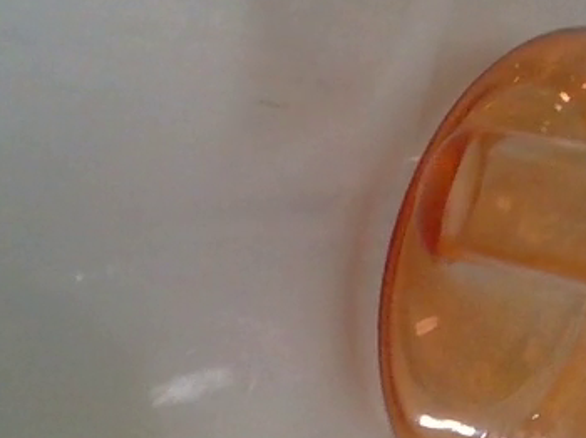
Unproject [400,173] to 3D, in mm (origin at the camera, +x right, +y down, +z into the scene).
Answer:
(21, -9, 128)

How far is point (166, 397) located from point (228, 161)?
0.038 metres

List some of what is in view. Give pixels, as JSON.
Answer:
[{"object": "dripper", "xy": [581, 306]}]

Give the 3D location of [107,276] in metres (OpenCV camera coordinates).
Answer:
(-0.026, 0.008, 0.092)

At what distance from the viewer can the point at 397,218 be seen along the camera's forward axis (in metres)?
0.129

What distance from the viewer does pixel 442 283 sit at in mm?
128

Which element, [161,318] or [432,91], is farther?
[432,91]

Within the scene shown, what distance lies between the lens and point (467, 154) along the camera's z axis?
0.432 ft

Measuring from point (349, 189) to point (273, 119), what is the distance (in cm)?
2.1

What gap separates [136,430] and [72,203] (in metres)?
0.036

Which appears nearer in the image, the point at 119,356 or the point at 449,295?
the point at 119,356

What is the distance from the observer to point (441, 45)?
0.130 meters

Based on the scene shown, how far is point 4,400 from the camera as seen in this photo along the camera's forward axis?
8.5 centimetres

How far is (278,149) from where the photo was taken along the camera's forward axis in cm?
10.9

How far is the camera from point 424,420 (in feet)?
0.413

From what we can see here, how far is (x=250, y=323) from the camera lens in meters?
0.110

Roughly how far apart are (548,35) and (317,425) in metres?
0.099
